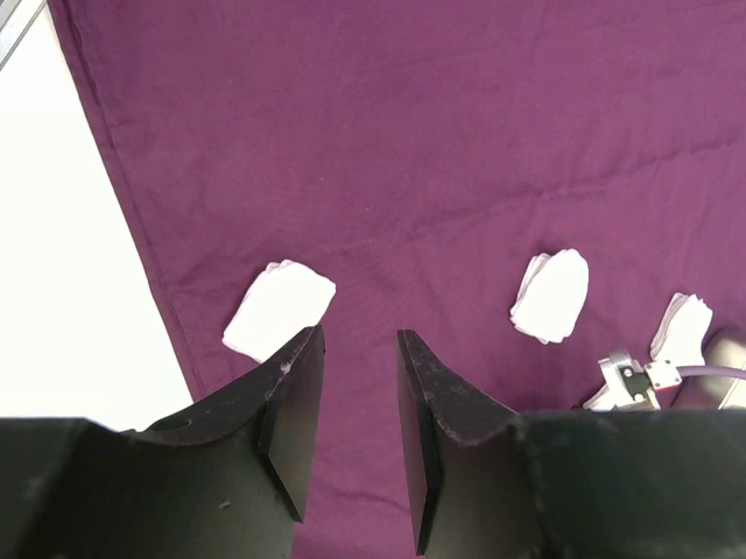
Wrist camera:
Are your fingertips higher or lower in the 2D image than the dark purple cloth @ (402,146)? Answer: Lower.
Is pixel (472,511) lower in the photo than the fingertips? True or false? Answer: True.
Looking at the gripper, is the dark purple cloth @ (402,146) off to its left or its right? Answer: right
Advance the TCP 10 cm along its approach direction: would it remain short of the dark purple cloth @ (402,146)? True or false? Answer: True.
